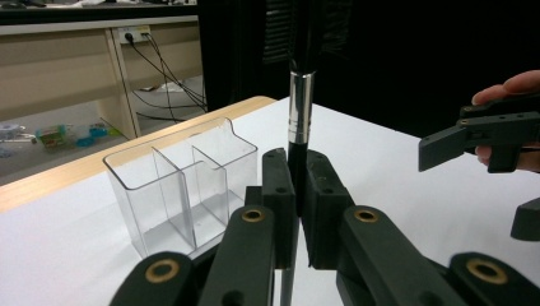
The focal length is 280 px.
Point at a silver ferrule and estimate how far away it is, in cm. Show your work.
Location: (301, 79)
Endpoints: (298, 143), (302, 76)
Apparent size = √((302 - 298)² + (143 - 76)²) = 67 px
Actual size ≈ 2.2 cm
Distance = focal length × actual size / apparent size = 280 × 2.2 / 67 = 9.2 cm
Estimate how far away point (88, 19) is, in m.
0.993
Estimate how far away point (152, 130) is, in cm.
196.1
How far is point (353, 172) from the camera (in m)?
0.402
